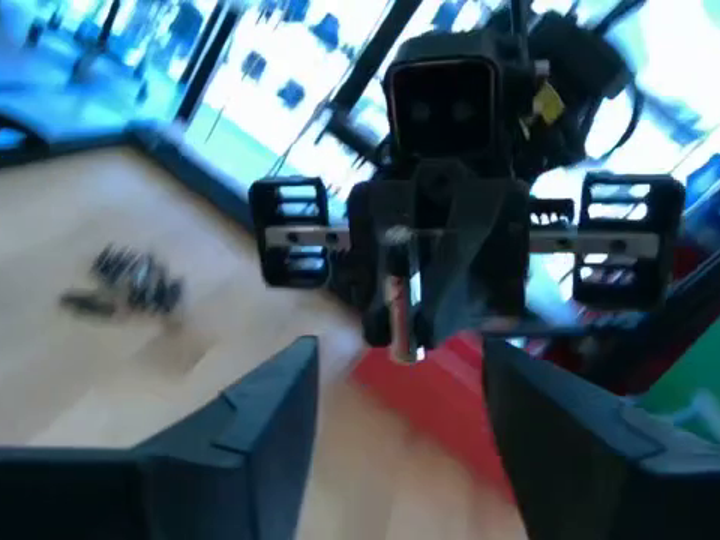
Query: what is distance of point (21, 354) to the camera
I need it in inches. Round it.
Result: About 14 in
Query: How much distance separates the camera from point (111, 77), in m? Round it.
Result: About 2.96 m
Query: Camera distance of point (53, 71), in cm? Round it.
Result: About 259 cm
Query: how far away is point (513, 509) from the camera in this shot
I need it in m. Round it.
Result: About 0.57 m
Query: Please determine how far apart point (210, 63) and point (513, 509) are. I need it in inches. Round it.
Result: About 85 in
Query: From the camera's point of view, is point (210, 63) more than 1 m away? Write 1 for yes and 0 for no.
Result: 1
